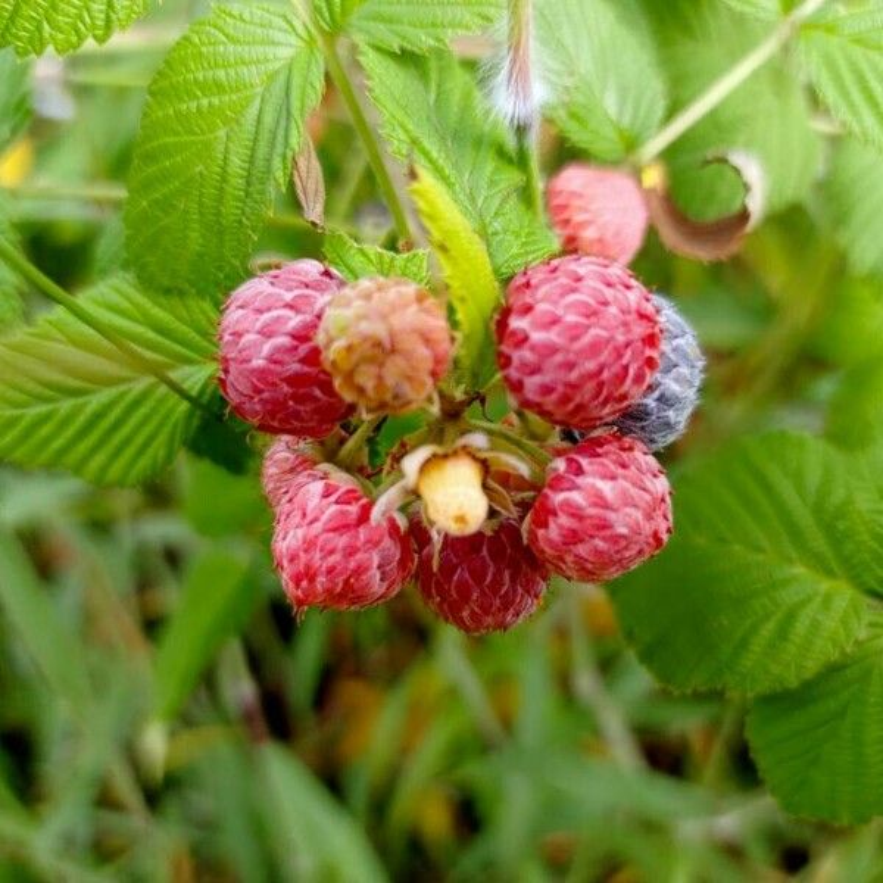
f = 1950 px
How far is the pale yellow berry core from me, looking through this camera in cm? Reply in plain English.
It's roughly 17.0cm from the lens.

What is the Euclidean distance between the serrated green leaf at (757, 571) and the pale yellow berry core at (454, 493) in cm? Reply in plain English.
I'd say 7.0cm.

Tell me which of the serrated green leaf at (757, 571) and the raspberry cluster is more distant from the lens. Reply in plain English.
The serrated green leaf is further.

